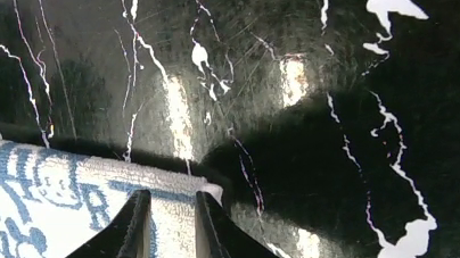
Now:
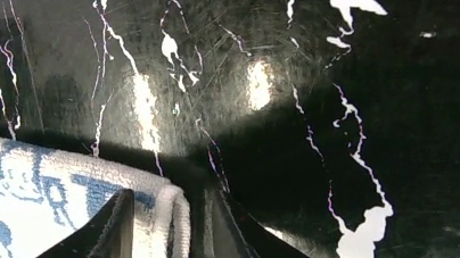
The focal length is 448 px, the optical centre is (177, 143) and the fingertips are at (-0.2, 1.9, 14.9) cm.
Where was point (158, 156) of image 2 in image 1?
[190, 165]
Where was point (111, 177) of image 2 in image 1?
[147, 182]
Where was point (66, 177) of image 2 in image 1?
[104, 184]
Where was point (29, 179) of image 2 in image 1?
[66, 186]
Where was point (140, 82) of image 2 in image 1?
[171, 91]
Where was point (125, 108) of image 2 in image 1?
[156, 117]
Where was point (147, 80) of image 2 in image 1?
[178, 89]
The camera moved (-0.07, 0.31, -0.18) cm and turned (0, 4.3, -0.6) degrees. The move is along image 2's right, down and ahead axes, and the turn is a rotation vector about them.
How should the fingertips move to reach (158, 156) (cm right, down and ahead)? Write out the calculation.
In image 1: (190, 165)
Lens distortion: small
Corrected for the turn = (190, 165) rotated by (0, -4.3, 0.6) degrees = (156, 165)
Shift in y = 165 - 156 = 9 px, too small to triangulate
Depth by eye ≈ 16.1 cm
Right of the camera = (x - centre x) * depth / focal length = (158 - 177) * 16.1 / 448 = -0.7 cm
Down from the camera = (y - centre y) * depth / focal length = (156 - 143) * 16.1 / 448 = 0.5 cm
Offset = (right, down, depth) - fingertips = (-0.7, 0.5, 16.1) - (-0.2, 1.9, 14.9) = (-0.5, -1.4, 1.2) cm
Is that point where the fingertips would close? no
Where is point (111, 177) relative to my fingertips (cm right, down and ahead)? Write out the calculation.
In image 1: (147, 182)
Lens distortion: small
Corrected for the turn = (147, 182) rotated by (0, -4.3, 0.6) degrees = (113, 182)
Shift in y = 182 - 177 = 5 px, too small to triangulate
Depth by eye ≈ 15.8 cm
Right of the camera = (x - centre x) * depth / focal length = (111 - 177) * 15.8 / 448 = -2.3 cm
Down from the camera = (y - centre y) * depth / focal length = (177 - 143) * 15.8 / 448 = 1.2 cm
Offset = (right, down, depth) - fingertips = (-2.3, 1.2, 15.8) - (-0.2, 1.9, 14.9) = (-2.1, -0.7, 0.9) cm
Is that point where the fingertips would close? maybe
